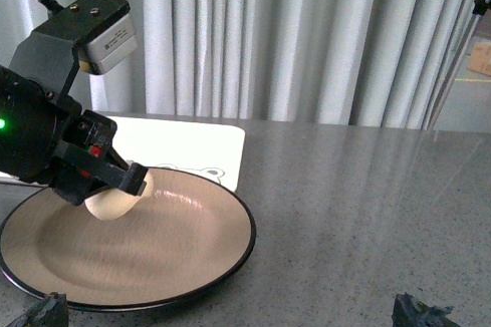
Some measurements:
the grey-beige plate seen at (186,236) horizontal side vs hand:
Left.
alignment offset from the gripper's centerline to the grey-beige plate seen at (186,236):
13 mm to the left / 136 mm down.
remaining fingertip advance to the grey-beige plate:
241 mm.
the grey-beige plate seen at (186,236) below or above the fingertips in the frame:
Above.
